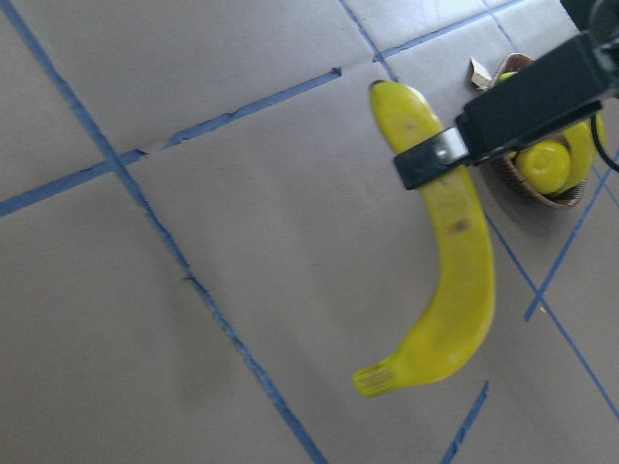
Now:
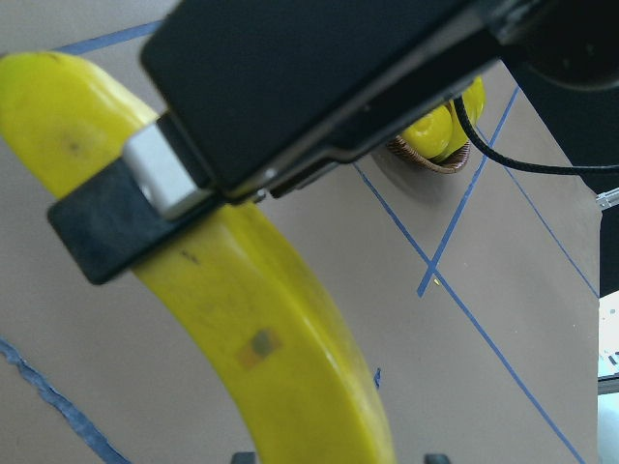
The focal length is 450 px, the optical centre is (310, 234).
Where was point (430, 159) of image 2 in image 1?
[545, 195]
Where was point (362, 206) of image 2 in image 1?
hidden
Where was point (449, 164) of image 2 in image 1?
[562, 200]
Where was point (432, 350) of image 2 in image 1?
[535, 372]
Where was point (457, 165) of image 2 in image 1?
[571, 202]
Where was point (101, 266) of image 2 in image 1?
moved
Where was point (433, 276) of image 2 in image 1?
[540, 304]
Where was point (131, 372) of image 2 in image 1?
[302, 352]
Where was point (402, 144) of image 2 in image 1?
[521, 181]
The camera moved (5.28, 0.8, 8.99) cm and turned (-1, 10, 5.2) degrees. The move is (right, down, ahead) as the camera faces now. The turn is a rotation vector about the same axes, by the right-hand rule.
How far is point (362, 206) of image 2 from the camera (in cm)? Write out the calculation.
In image 1: hidden, so can't triangulate
Depth by eye ~ 52.6 cm
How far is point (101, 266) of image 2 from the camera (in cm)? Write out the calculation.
In image 1: it moved, so can't triangulate
Depth by eye ~ 9.5 cm
